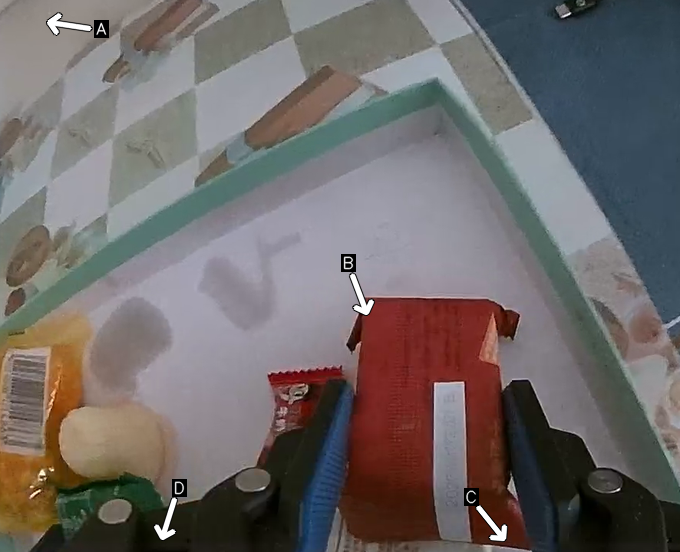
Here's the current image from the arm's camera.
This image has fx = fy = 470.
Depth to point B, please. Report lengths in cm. 13.9 centimetres
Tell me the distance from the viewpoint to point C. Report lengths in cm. 10.0 centimetres
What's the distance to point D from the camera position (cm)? 7.0 centimetres
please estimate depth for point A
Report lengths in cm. 32.0 centimetres
